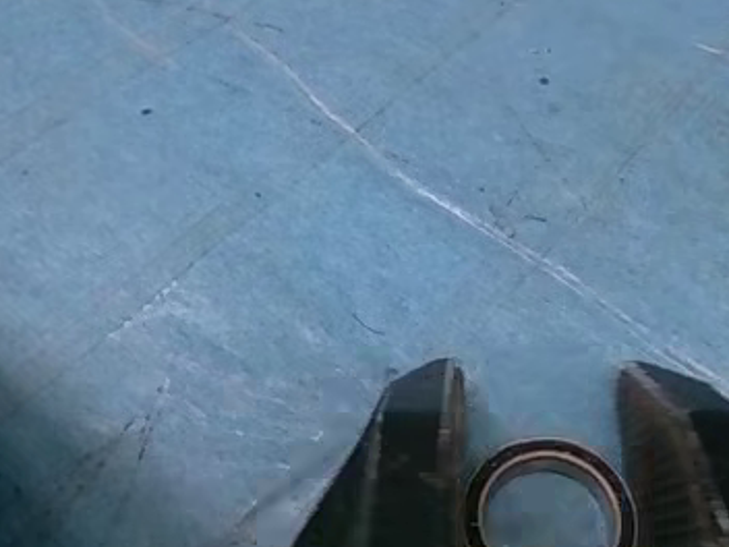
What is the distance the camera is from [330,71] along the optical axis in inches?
5.72

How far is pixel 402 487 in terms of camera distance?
7.2cm

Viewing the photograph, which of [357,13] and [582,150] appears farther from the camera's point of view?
[357,13]

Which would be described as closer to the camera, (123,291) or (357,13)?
(123,291)

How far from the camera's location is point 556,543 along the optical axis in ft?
0.300

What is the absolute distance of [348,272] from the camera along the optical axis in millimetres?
118

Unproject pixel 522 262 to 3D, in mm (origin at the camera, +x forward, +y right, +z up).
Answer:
(118, 23, 1)

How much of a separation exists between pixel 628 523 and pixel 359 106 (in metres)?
0.081

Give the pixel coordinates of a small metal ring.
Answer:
(551,523)

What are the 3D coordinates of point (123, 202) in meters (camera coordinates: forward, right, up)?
(0.127, -0.036, 0.010)

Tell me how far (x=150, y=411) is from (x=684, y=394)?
2.55 inches

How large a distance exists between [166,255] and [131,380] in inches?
0.81

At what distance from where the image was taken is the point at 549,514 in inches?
3.69

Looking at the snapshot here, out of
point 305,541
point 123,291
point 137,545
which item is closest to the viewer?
point 305,541

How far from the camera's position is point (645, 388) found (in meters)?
0.091

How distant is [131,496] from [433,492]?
0.144ft

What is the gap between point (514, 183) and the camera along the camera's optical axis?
0.128m

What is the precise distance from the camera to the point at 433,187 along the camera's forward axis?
0.419 feet
